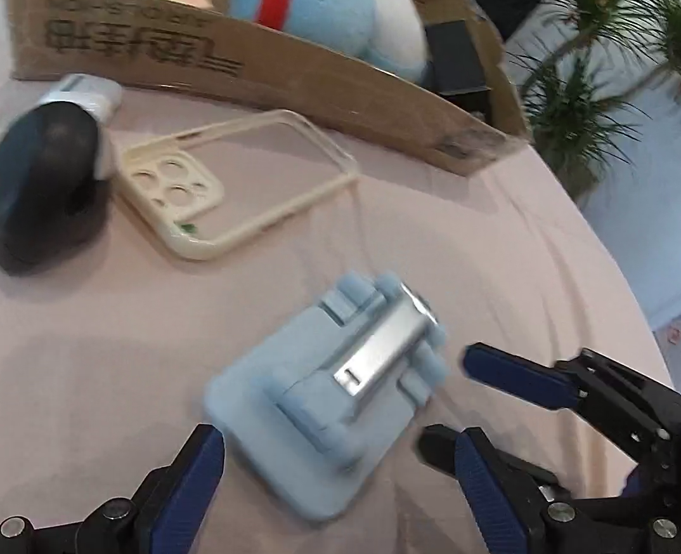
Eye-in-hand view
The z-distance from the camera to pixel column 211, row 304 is 15.3 cm.
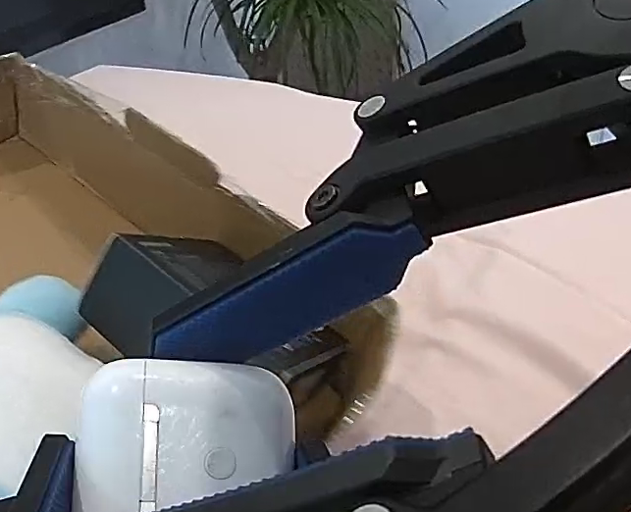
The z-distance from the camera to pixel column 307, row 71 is 155.4 cm.
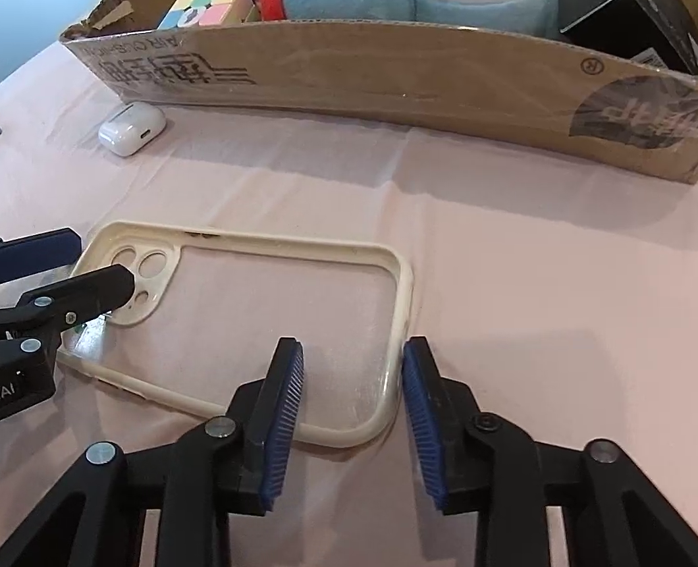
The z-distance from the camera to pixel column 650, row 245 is 14.4 cm.
